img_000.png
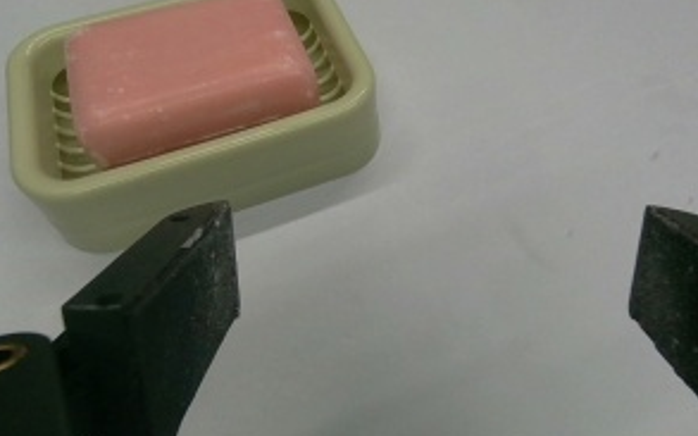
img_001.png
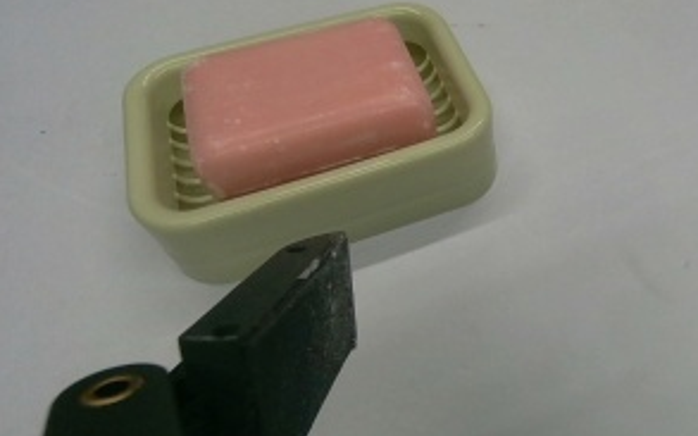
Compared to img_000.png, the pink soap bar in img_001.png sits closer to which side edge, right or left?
Right

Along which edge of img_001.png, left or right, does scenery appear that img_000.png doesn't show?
Left

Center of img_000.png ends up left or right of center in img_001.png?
Right

